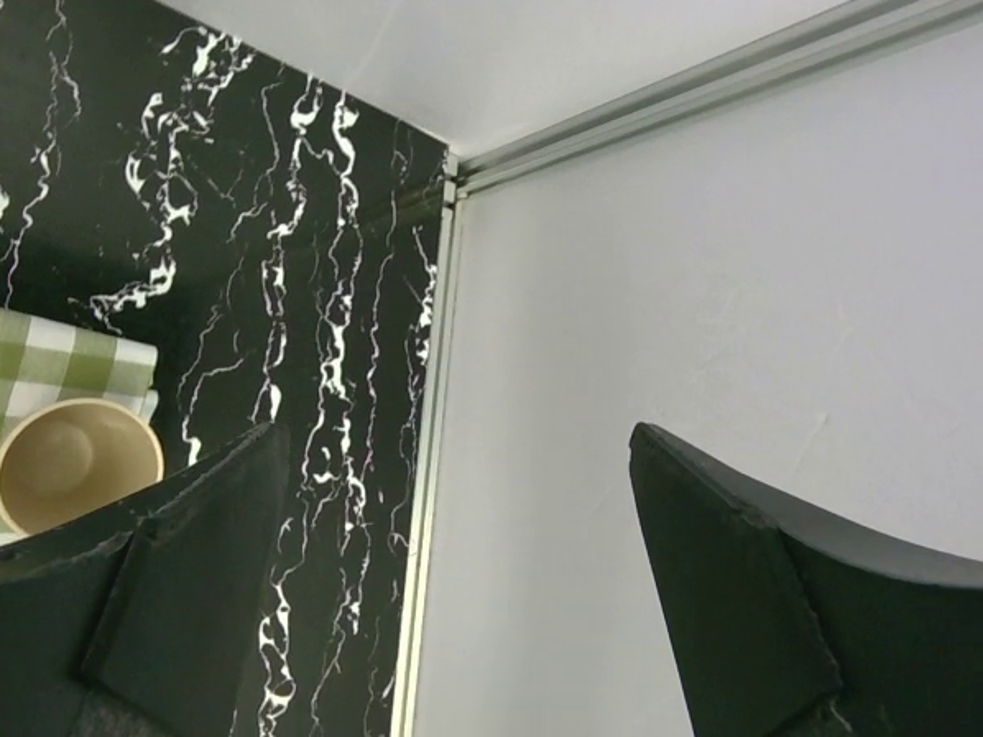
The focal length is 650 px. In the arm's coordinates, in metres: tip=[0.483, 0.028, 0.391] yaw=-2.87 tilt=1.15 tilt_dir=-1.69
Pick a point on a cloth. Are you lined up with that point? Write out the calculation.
Cloth: pixel (2, 366)
Going straight down, the gripper lands at: (130, 435)
Gap right in the picture ≈ -0.059 m
Gap up in the picture ≈ 0.042 m
Picture right, in the arm's axes = (cos(yaw), sin(yaw)) = (cos(-2.87), sin(-2.87)) = (-0.963, -0.268)
Picture up, in the arm's axes = (-sin(yaw), cos(yaw)) = (0.268, -0.963)
Move = gap right · picture right + gap up · picture up = -0.059 · (-0.963, -0.268) + 0.042 · (0.268, -0.963) = (0.068, -0.025) m
Goal = tip + move = (0.483, 0.028) + (0.068, -0.025) = (0.551, 0.003) m
Distance to move = √(0.068² + (-0.025)²) = 0.072 m
Lined up (within 0.02 m)? 0.072 ≥ 0.02, so no
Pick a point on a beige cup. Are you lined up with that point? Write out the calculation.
Beige cup: pixel (79, 456)
Going straight down, the gripper lands at: (130, 435)
Gap right in the picture ≈ -0.011 m
Gap up in the picture ≈ -0.014 m
Picture right, in the arm's axes = (cos(yaw), sin(yaw)) = (cos(-2.87), sin(-2.87)) = (-0.963, -0.268)
Picture up, in the arm's axes = (-sin(yaw), cos(yaw)) = (0.268, -0.963)
Move = gap right · picture right + gap up · picture up = -0.011 · (-0.963, -0.268) + (-0.014) · (0.268, -0.963) = (0.007, 0.016) m
Goal = tip + move = (0.483, 0.028) + (0.007, 0.016) = (0.490, 0.044) m
Distance to move = √(0.007² + 0.016²) = 0.017 m
Lined up (within 0.02 m)? 0.017 < 0.02, so yes
